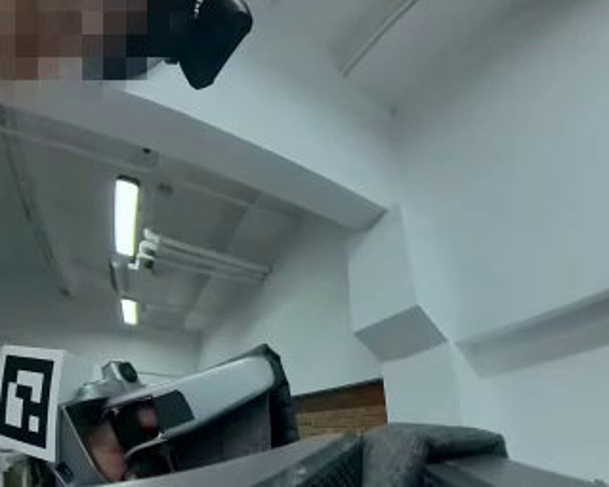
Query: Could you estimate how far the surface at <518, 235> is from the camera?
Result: About 983 mm.
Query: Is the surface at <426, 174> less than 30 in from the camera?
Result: No.
